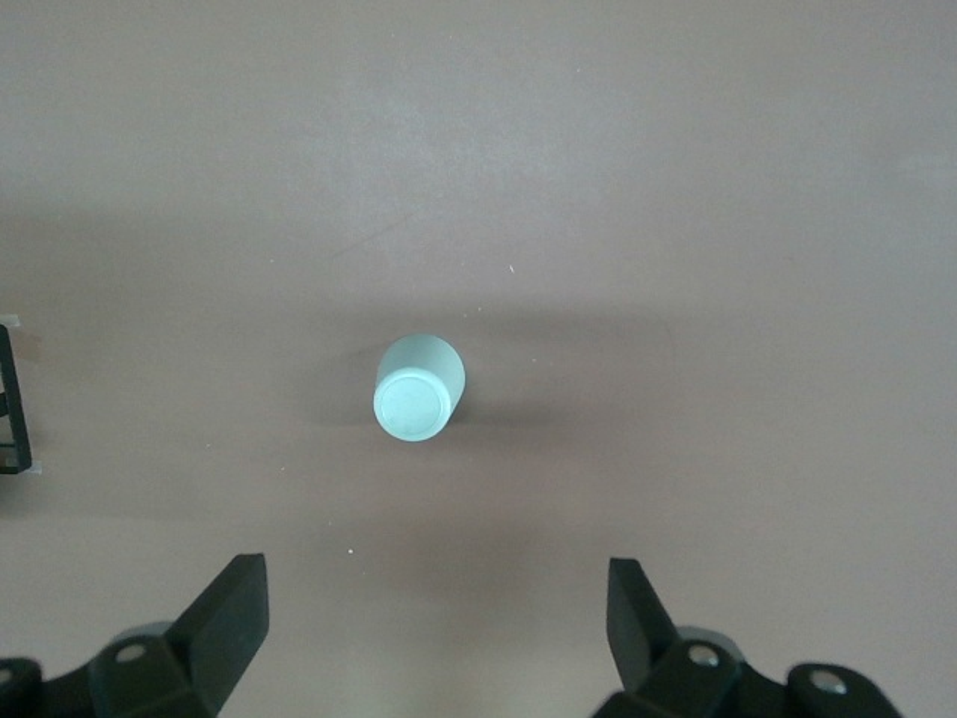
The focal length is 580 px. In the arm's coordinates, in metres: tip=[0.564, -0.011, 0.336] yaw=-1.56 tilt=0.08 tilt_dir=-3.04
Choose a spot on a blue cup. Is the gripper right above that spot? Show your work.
Blue cup: pixel (420, 382)
Going straight down, the gripper lands at: (462, 352)
Offset right in the image ≈ -0.029 m
Offset up in the image ≈ -0.005 m
Image right, in the arm's axes = (cos(yaw), sin(yaw)) = (cos(-1.56), sin(-1.56)) = (0.011, -1.000)
Image up, in the arm's axes = (-sin(yaw), cos(yaw)) = (1.000, 0.011)
Move = offset right × image right + offset up × image up = -0.029 × (0.011, -1.000) + (-0.005) × (1.000, 0.011) = (-0.005, 0.029) m
New position = tip + move = (0.564, -0.011) + (-0.005, 0.029) = (0.559, 0.018) m
Length of the move = √((-0.005)² + 0.029²) = 0.029 m
Lined up (within 0.02 m)? 0.029 ≥ 0.02, so no
